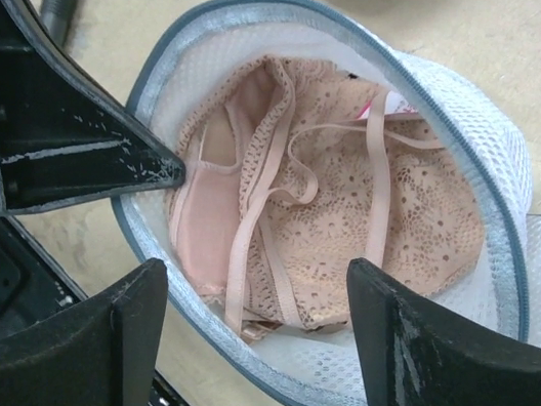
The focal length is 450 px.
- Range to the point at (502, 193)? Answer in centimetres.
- 14 centimetres
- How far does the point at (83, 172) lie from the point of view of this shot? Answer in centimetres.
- 19 centimetres
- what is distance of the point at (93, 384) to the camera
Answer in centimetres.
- 8 centimetres
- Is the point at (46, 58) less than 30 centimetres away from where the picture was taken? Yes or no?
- Yes
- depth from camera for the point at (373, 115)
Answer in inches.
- 8 inches
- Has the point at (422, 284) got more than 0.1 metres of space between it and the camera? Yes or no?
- Yes
